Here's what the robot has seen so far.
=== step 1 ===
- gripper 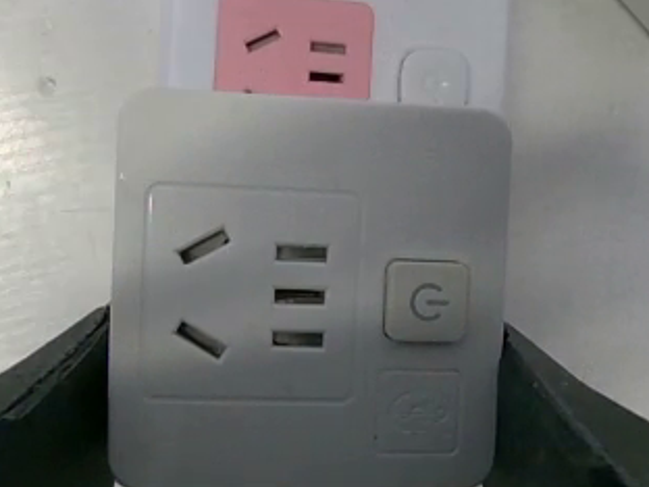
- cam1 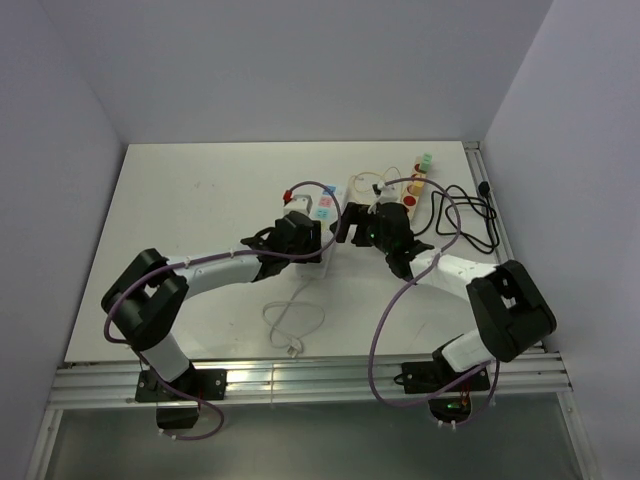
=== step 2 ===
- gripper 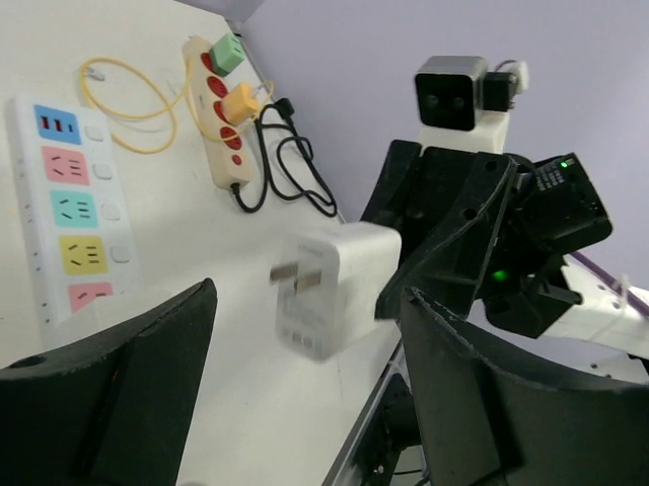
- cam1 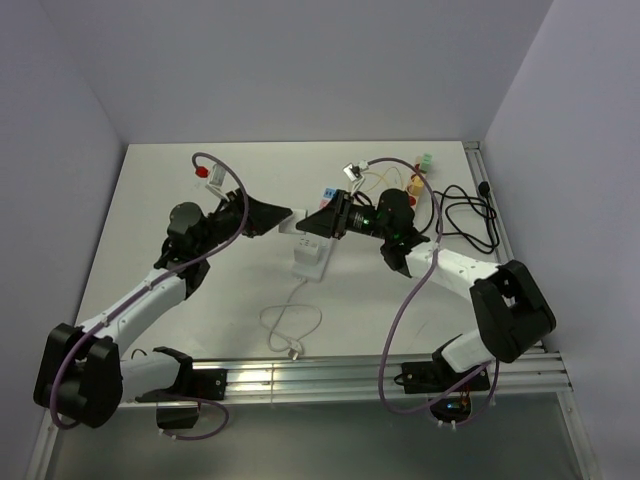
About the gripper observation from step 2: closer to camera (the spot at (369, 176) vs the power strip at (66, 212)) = power strip at (66, 212)
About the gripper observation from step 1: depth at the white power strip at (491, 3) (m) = 0.19
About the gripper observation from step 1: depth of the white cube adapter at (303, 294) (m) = 0.12
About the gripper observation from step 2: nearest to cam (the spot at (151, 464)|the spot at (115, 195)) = spot at (151, 464)
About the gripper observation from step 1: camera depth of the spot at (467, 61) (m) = 0.19
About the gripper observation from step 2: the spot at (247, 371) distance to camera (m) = 0.44
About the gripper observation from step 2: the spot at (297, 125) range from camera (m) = 0.82
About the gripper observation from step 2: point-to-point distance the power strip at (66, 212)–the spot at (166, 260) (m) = 0.11
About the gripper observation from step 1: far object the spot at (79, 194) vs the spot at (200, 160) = spot at (79, 194)
